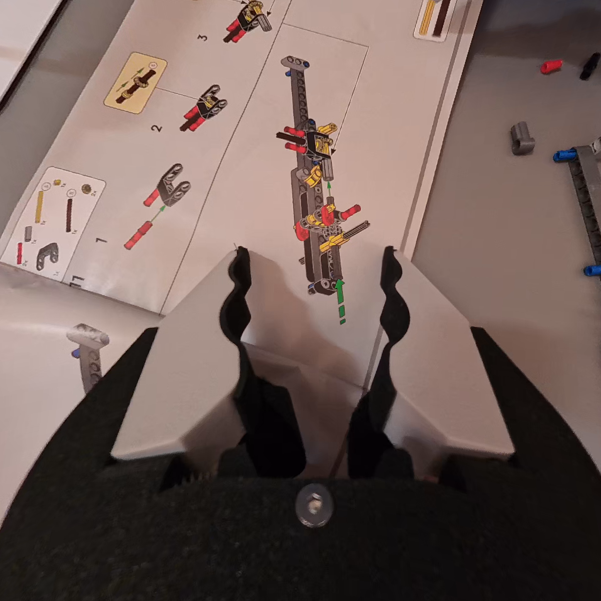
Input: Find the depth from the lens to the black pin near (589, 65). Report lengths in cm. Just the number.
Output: 16.2
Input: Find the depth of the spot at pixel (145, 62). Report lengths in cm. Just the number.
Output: 17.4
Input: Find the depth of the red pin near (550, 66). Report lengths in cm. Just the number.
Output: 16.3
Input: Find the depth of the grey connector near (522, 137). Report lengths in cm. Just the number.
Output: 15.4
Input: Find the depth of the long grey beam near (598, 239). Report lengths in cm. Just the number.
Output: 14.8
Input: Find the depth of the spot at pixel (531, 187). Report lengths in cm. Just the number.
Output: 15.6
